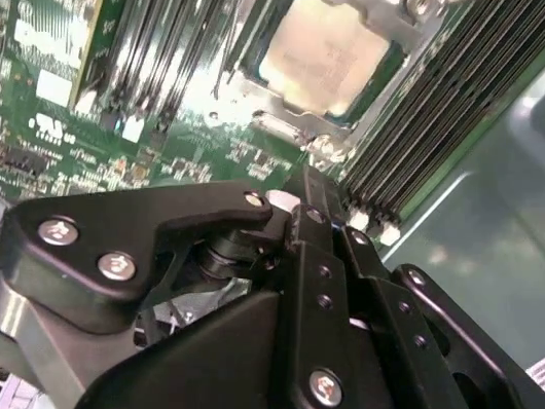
Input: Determine whether the cpu at <323, 52> is positioned at a distance of less than 100 millimetres from the camera.
Output: no
Input: What's the depth to pixel <155, 151> (millimetres)? A rough figure will do.
Output: 199 millimetres
Input: Pixel <65, 87> is how far from the camera (millimetres)? A rough figure will do.
Output: 180 millimetres
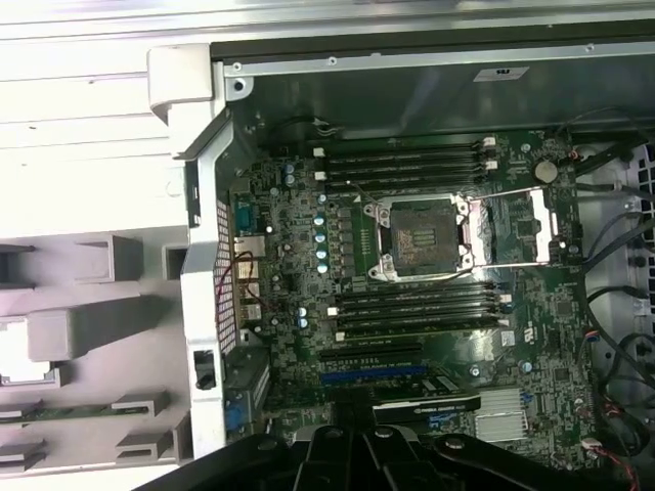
Input: Determine whether the cpu at <17, 352> is positioned at a distance of less than 700 millimetres from the camera.
Output: yes
Input: What's the depth to pixel <325, 455> (millimetres)? A rough figure will do.
Output: 101 millimetres
Input: Pixel <508, 456> is how far from the camera (millimetres)? A rough figure will do.
Output: 104 millimetres
